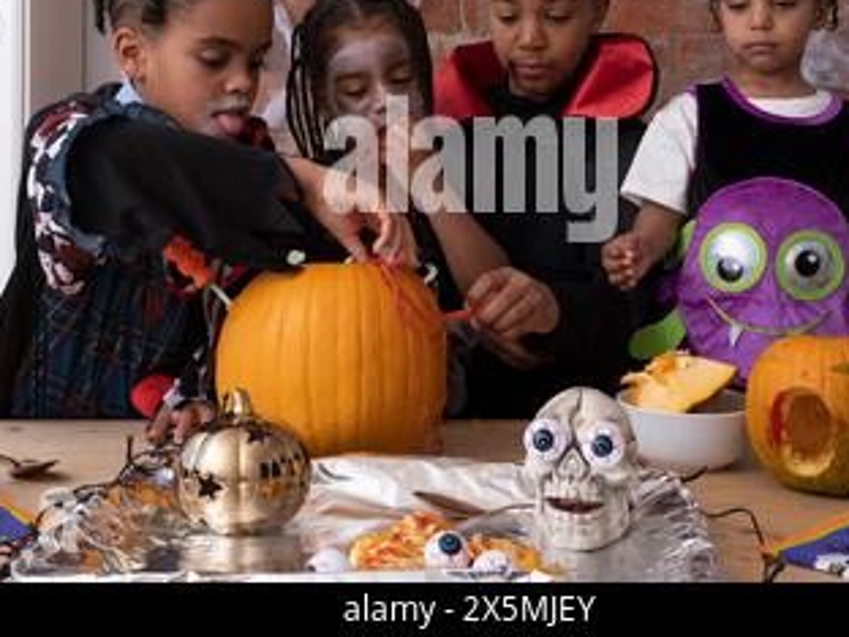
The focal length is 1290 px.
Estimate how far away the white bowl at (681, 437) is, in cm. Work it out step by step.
Edge pixels: (618, 400), (743, 396)
Real size ≈ 9.7 cm
Size in the image = sqrt((743 - 618)^2 + (400 - 396)^2) = 125 px
Distance = focal length * real size / size in the image = 1290 * 9.7 / 125 = 100.1 cm
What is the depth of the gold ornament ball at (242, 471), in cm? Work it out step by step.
Edge pixels: (288, 429), (202, 528)
Real size ≈ 7.9 cm
Size in the image = sqrt((288 - 202)^2 + (528 - 429)^2) = 131 px
Distance = focal length * real size / size in the image = 1290 * 7.9 / 131 = 77.8 cm
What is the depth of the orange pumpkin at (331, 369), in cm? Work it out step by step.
Edge pixels: (214, 358), (448, 358)
Real size ≈ 18.5 cm
Size in the image = 448 - 214 = 234 px
Distance = focal length * real size / size in the image = 1290 * 18.5 / 234 = 102.0 cm
